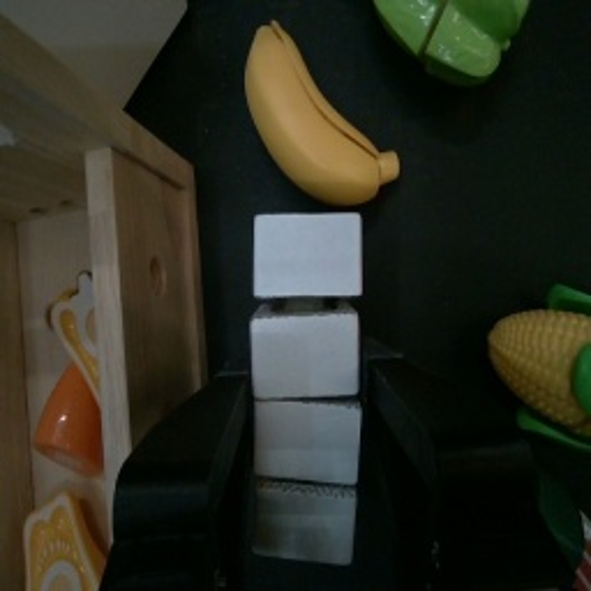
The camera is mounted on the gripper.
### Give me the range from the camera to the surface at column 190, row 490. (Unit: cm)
~7.0 centimetres

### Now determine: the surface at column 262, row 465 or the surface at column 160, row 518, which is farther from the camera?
The surface at column 262, row 465

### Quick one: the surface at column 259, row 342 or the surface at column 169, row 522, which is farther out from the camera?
The surface at column 259, row 342

